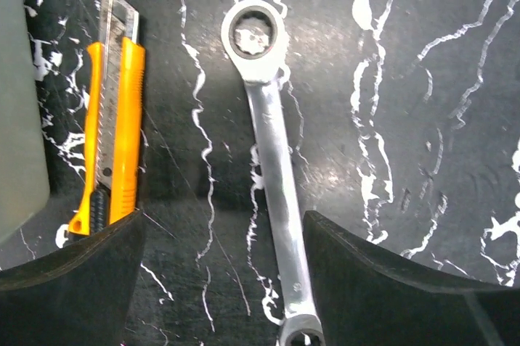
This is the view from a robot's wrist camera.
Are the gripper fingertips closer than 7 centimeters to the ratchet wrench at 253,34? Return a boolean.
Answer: false
